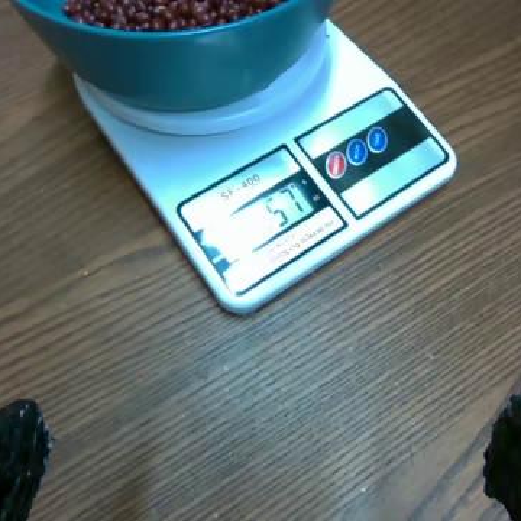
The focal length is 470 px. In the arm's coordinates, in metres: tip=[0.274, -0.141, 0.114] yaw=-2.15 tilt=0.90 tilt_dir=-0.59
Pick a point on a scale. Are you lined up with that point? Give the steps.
Scale: pixel (277, 174)
Going straight down, the gripper lands at: (268, 458)
Gap right in the picture ~ 0.002 m
Gap up in the picture ~ 0.134 m
Picture right, in the arm's axes = (cos(yaw), sin(yaw)) = (cos(-2.15), sin(-2.15)) = (-0.547, -0.837)
Picture up, in the arm's axes = (-sin(yaw), cos(yaw)) = (0.837, -0.547)
Move = gap right * picture right + gap up * picture up = 0.002 * (-0.547, -0.837) + 0.134 * (0.837, -0.547) = (0.111, -0.075) m
Goal = tip + move = (0.274, -0.141) + (0.111, -0.075) = (0.385, -0.216) m
Distance to move = sqrt(0.111**2 + (-0.075)**2) = 0.134 m
Lined up (within 0.02 m)? 0.134 >= 0.02, so no
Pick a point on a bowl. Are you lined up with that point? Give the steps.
Bowl: pixel (196, 70)
Going straight down, the gripper lands at: (268, 458)
Gap right in the picture ~ -0.032 m
Gap up in the picture ~ 0.138 m
Picture right, in the arm's axes = (cos(yaw), sin(yaw)) = (cos(-2.15), sin(-2.15)) = (-0.547, -0.837)
Picture up, in the arm's axes = (-sin(yaw), cos(yaw)) = (0.837, -0.547)
Move = gap right * picture right + gap up * picture up = -0.032 * (-0.547, -0.837) + 0.138 * (0.837, -0.547) = (0.133, -0.049) m
Goal = tip + move = (0.274, -0.141) + (0.133, -0.049) = (0.407, -0.190) m
Distance to move = sqrt(0.133**2 + (-0.049)**2) = 0.142 m
Lined up (within 0.02 m)? 0.142 >= 0.02, so no
